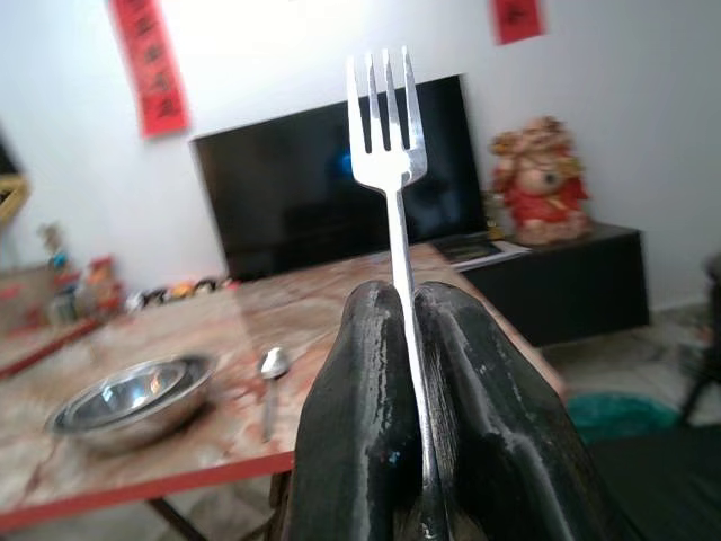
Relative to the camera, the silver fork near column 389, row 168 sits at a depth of 0.129m.
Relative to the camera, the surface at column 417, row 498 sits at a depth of 0.062m.
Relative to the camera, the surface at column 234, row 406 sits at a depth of 0.482m.
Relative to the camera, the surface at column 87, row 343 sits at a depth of 0.964m.
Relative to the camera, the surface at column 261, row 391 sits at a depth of 0.494m.
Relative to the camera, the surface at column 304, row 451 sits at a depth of 0.061m.
